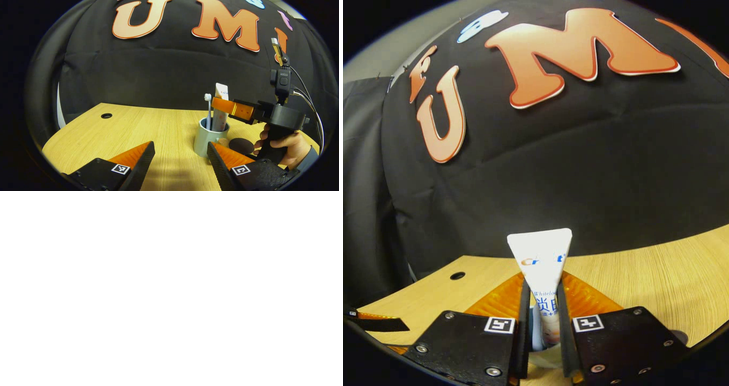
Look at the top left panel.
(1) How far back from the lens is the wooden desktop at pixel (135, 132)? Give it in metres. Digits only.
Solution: 0.35
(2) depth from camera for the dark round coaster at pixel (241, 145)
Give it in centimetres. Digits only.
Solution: 26
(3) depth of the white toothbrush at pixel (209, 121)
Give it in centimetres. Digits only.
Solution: 26
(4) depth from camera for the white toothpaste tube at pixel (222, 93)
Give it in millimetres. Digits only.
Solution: 209
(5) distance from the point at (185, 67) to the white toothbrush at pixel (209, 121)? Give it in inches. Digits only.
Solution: 12
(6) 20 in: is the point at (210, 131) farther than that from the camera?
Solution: nope
